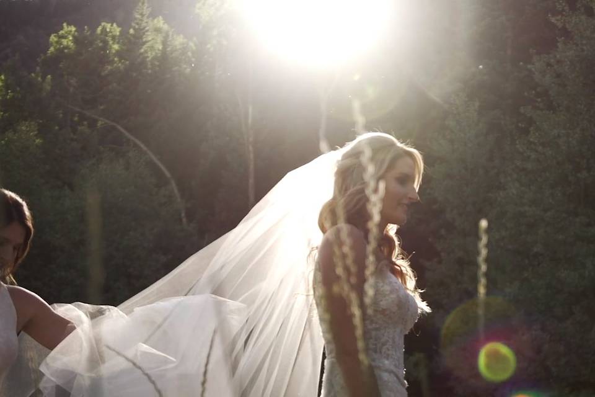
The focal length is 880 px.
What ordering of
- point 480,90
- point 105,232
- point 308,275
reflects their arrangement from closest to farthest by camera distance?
point 308,275, point 480,90, point 105,232

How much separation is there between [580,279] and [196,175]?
15.0 metres

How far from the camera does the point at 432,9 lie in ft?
75.9

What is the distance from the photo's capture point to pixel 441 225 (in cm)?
2125

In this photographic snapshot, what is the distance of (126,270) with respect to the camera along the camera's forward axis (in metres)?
25.2

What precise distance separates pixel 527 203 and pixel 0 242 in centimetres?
1619

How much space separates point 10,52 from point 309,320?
143ft

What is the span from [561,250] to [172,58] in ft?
62.1

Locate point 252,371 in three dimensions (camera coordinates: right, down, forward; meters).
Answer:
(-0.16, 0.63, 3.23)

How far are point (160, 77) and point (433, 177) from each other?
14.7 m

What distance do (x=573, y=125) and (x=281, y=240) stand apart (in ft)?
50.6

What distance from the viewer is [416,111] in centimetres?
2269

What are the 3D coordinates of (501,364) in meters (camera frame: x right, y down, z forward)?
(4.28, 3.47, 18.45)

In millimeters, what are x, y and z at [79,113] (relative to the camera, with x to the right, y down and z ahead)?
(-8316, -3253, 33625)

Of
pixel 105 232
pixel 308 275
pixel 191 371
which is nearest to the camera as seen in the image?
pixel 191 371

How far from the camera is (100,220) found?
85.1 ft

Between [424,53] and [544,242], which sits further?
[424,53]

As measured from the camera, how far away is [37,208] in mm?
25641

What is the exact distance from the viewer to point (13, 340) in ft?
9.82

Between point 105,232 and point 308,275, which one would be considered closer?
point 308,275

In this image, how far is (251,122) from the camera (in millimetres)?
27312

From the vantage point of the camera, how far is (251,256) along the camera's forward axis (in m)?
3.56
